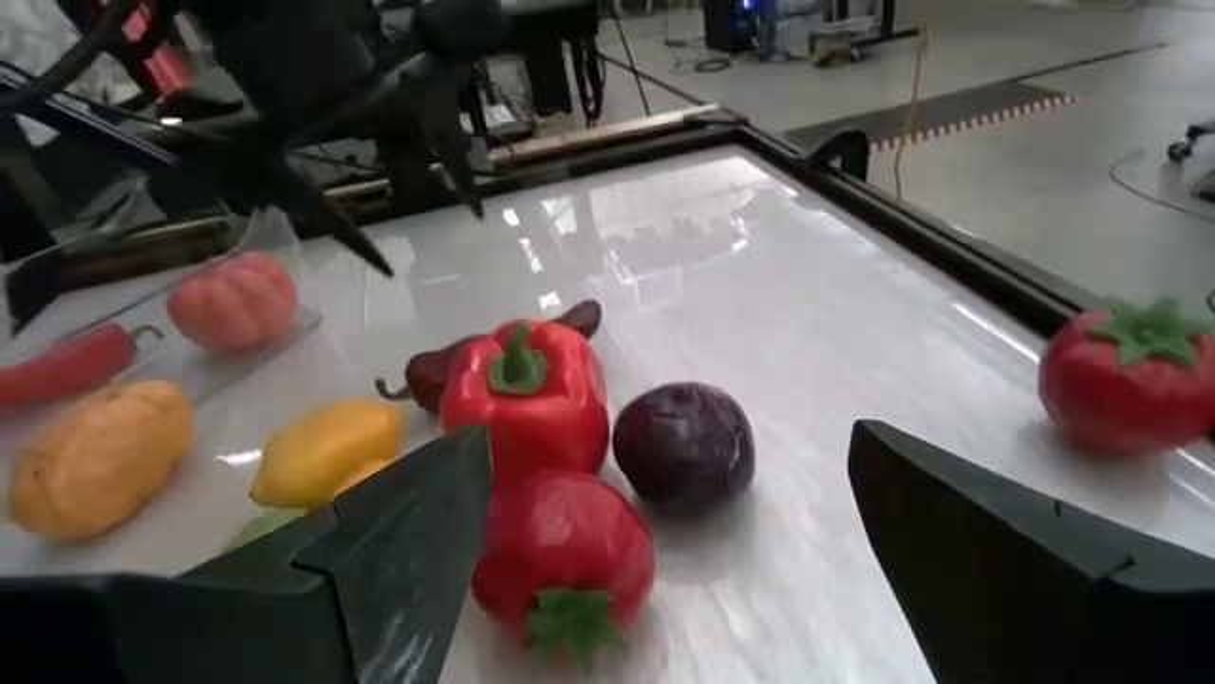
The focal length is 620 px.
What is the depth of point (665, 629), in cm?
24.3
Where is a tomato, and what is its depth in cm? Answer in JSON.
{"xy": [1128, 360], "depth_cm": 25.3}
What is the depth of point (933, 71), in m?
3.375
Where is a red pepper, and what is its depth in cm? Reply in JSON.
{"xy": [524, 382], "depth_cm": 27.2}
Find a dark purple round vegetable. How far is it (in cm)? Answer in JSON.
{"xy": [680, 437], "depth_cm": 26.2}
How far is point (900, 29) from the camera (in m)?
3.881
